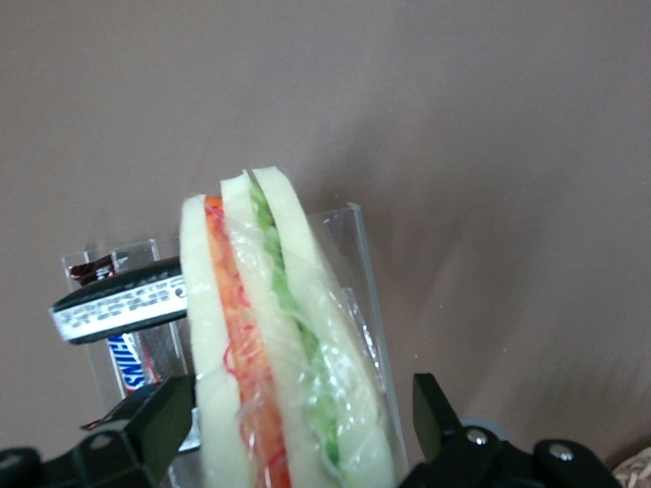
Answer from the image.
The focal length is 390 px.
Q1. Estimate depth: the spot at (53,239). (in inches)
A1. 13.5 inches

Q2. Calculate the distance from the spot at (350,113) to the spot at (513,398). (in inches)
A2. 10.9 inches

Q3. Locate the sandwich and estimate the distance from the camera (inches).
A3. (275,334), 4.8 inches

